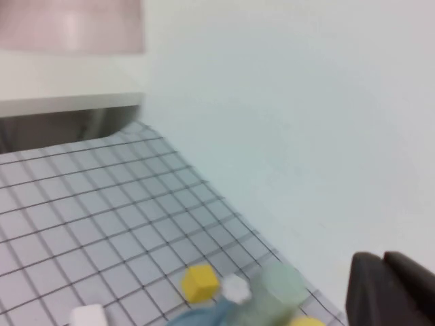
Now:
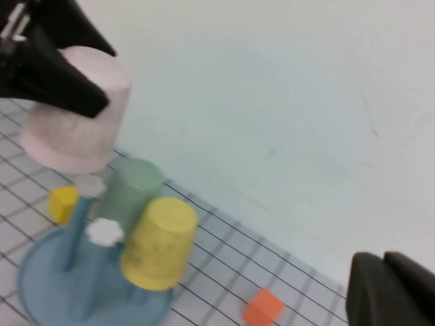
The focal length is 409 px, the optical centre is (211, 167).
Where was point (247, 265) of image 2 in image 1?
out of view
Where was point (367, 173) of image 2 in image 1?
out of view
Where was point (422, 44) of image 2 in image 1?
out of view
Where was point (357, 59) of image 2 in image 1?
out of view
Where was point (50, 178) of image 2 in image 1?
[186, 250]
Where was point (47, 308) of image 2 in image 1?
out of view
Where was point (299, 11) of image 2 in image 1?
out of view
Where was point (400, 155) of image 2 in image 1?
out of view
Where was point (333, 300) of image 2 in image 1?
out of view
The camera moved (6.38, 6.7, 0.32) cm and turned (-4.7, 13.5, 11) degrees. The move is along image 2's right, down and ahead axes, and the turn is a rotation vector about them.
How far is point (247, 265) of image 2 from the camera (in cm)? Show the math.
Match in image 1: out of view, so can't triangulate
Depth by eye ~ 54.8 cm
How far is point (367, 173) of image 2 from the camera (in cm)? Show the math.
Match in image 1: out of view, so can't triangulate
Depth by eye ~ 50.7 cm
